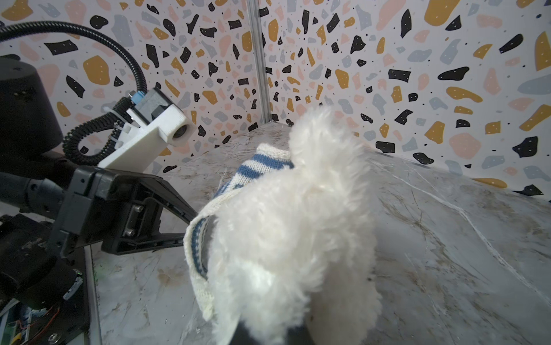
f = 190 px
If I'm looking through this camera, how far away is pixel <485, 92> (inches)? 16 inches
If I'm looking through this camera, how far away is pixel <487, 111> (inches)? 17 inches
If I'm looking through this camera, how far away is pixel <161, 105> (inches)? 7 inches
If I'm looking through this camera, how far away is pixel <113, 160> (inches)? 7 inches
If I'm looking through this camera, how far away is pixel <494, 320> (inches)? 10 inches
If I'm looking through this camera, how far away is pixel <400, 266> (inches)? 13 inches
